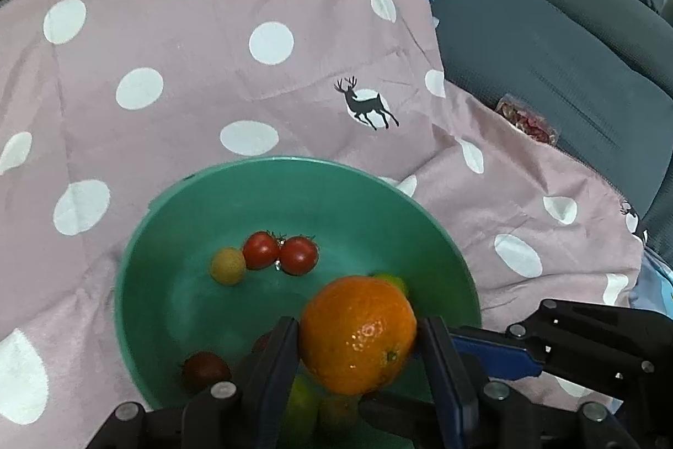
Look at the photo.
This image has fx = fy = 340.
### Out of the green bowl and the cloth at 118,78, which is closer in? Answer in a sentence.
Comparing the green bowl and the cloth at 118,78, the smaller distance from the camera belongs to the green bowl.

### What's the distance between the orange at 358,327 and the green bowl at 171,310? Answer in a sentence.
The straight-line distance between the orange at 358,327 and the green bowl at 171,310 is 16.1 cm.

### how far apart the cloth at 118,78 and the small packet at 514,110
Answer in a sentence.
A straight line from the cloth at 118,78 to the small packet at 514,110 would be 62.9 cm long.

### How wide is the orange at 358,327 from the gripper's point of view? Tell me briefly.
The breadth of the orange at 358,327 is about 3.9 cm.

